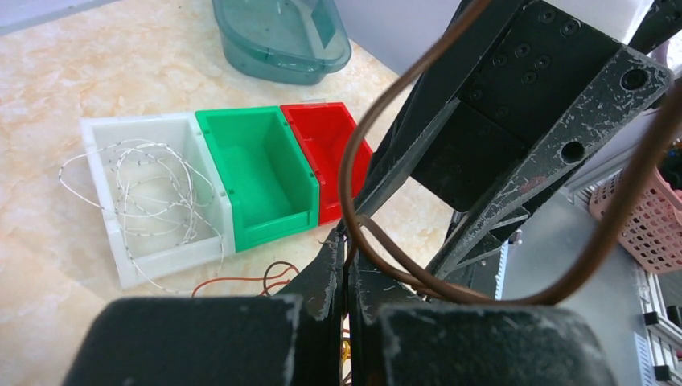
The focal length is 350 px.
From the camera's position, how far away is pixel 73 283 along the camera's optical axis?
35.7 cm

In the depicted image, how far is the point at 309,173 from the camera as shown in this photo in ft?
1.540

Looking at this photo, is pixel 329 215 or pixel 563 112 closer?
pixel 563 112

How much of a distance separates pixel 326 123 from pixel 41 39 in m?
0.421

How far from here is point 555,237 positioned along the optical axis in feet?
2.593

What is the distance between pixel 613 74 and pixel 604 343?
0.759 m

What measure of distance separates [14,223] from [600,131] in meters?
0.505

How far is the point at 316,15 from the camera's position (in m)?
0.767

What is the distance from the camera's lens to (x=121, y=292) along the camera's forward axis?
0.372 meters

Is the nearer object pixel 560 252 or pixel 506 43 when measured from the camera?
pixel 506 43

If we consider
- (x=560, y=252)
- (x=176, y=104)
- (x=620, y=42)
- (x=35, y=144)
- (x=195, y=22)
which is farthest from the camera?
(x=560, y=252)

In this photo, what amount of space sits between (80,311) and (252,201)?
23.0cm

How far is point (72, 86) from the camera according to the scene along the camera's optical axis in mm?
469

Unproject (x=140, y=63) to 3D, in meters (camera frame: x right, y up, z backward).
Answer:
(-0.323, 0.203, -0.538)

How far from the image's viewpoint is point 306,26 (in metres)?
0.782

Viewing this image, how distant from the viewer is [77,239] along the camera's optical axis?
14.94 inches

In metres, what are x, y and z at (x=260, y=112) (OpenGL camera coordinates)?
(-0.122, 0.114, -0.488)

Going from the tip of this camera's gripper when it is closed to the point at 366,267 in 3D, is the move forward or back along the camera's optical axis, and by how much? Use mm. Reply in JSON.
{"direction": "back", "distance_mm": 50}

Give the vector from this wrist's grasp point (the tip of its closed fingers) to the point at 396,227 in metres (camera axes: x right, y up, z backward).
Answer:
(0.084, -0.040, -0.445)

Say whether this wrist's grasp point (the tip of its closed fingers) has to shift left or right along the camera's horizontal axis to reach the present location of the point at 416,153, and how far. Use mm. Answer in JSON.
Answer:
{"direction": "right", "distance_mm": 32}

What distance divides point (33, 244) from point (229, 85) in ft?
1.176

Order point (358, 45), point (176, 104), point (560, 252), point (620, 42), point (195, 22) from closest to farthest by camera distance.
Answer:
point (620, 42), point (176, 104), point (195, 22), point (560, 252), point (358, 45)

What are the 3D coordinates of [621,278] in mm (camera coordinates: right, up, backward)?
(656, -204, -820)

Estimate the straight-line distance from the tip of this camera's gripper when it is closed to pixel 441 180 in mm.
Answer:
71

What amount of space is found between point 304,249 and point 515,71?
395 mm

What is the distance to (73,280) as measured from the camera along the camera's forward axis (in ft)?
1.178

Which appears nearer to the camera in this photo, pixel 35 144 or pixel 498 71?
pixel 498 71
